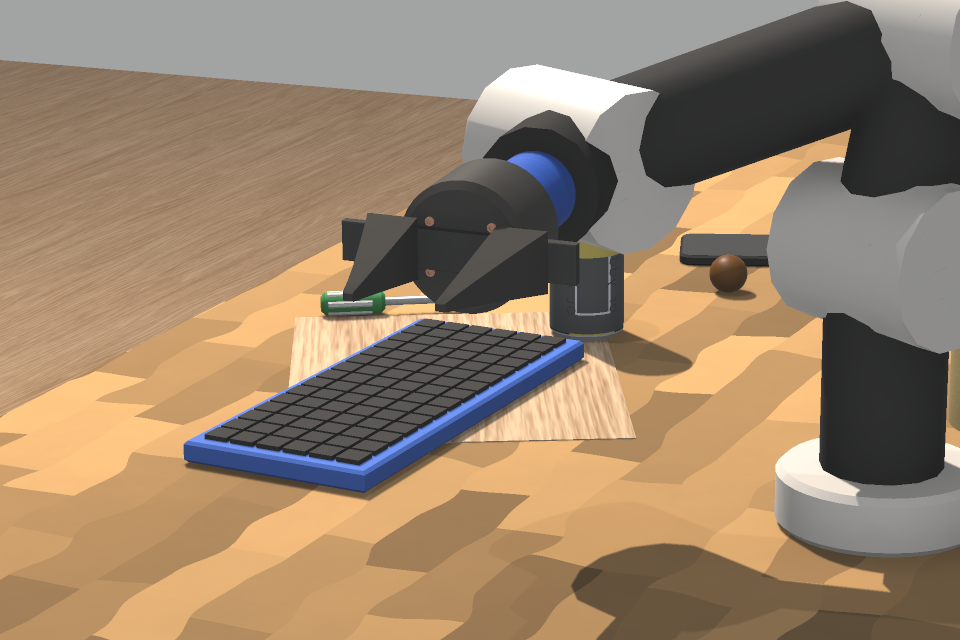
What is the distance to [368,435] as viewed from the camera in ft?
5.43

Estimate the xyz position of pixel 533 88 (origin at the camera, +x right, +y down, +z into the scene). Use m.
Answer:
(0.030, -0.131, 1.519)

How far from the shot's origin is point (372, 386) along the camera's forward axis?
1749 millimetres

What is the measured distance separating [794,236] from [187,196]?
173.67 inches

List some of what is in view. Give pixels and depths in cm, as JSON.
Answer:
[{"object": "keyboard", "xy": [384, 404], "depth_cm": 171.3}, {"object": "screwdriver", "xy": [365, 305], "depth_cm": 196.0}]

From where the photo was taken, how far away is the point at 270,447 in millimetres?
1639

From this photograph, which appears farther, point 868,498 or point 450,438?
point 450,438

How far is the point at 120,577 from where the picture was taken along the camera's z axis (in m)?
1.48

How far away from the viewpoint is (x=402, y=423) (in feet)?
5.50

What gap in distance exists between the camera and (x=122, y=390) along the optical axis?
5.921 feet

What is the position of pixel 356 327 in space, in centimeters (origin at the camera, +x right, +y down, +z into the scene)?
(-8.9, 0.5, 193.9)

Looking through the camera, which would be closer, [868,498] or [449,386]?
[868,498]

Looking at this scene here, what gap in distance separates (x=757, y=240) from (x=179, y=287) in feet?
10.18

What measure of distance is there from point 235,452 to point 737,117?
0.39 meters

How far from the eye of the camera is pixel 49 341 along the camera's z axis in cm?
479.7

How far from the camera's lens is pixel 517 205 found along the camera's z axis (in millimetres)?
1360

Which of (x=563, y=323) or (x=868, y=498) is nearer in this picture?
(x=868, y=498)

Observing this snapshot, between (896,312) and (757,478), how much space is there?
20.9 centimetres
